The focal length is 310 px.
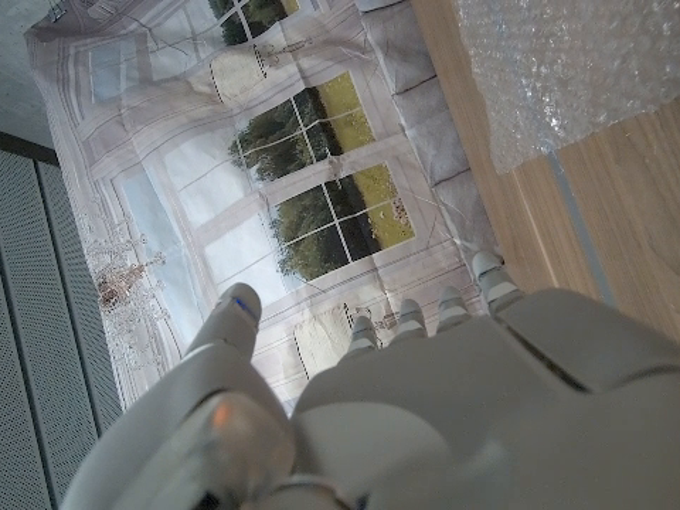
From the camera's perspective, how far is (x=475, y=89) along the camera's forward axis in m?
0.445

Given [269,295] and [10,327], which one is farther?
[10,327]

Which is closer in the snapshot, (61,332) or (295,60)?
(295,60)

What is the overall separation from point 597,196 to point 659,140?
0.257 ft

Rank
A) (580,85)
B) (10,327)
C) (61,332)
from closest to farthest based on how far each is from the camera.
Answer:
(580,85) < (10,327) < (61,332)

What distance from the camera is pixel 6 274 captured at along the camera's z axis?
3.928ft

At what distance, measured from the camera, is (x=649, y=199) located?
0.209m

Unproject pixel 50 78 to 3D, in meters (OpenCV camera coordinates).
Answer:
(-0.672, -0.376, 0.778)

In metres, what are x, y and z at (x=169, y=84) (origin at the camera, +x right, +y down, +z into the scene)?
(-0.373, -0.344, 0.722)

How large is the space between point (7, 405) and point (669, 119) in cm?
164.0

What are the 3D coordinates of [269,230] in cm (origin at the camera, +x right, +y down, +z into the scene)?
(-12.8, -4.2, 59.3)

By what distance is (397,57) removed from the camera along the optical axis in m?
0.629

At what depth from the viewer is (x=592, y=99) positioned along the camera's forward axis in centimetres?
23.1

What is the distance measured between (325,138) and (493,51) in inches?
12.94

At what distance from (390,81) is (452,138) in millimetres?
163

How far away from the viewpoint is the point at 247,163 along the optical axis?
62.4cm

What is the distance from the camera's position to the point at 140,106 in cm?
70.5

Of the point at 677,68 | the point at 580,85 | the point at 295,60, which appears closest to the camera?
the point at 677,68

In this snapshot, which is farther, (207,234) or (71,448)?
(71,448)

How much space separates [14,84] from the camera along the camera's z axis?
1.193m

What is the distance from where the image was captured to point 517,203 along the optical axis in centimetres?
42.1

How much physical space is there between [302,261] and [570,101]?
425 millimetres

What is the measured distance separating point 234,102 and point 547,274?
647 mm
